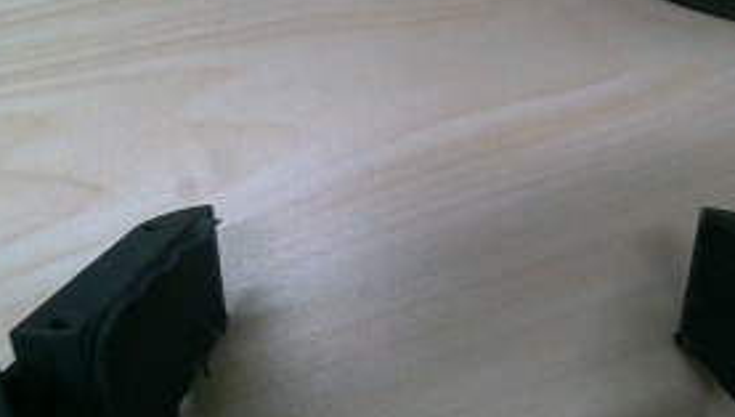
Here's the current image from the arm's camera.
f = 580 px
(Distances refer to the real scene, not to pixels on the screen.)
pixel x=282, y=67 to pixel x=322, y=293 dist:
0.058 m
pixel x=611, y=314 to pixel x=110, y=402 dist:
0.088 m
pixel x=126, y=102 to pixel x=335, y=46 dist:
0.051 m
more distant: pixel x=282, y=67 or pixel x=322, y=293:
pixel x=282, y=67
